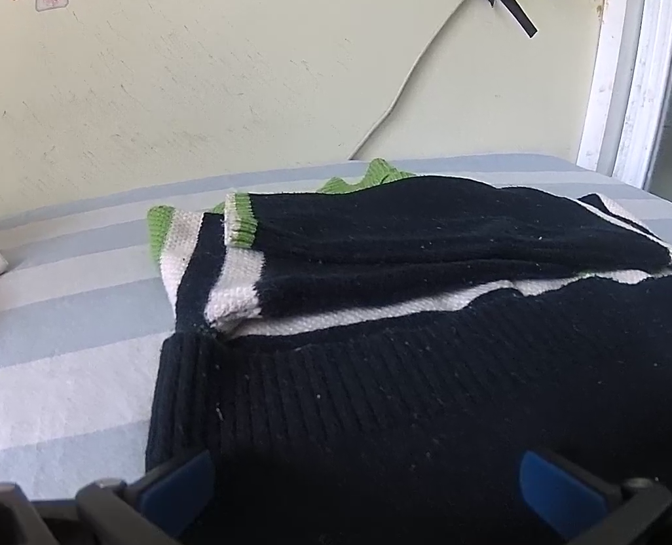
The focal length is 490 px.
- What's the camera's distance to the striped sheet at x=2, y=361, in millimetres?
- Along the camera's viewing axis, the striped sheet at x=2, y=361 is 211mm out.
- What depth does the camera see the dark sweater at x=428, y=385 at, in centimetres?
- Looking through the camera, the dark sweater at x=428, y=385 is about 18.0cm away.
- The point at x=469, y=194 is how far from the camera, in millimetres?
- The camera is separated from the point at x=469, y=194 by 338mm.
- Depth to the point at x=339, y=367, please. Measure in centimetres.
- The point at x=339, y=367 has a depth from the camera of 18.8cm.
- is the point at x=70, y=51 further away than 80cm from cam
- No.
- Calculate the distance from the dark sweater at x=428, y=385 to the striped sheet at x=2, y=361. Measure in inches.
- The striped sheet at x=2, y=361 lies at a distance from the dark sweater at x=428, y=385 of about 8.4in.
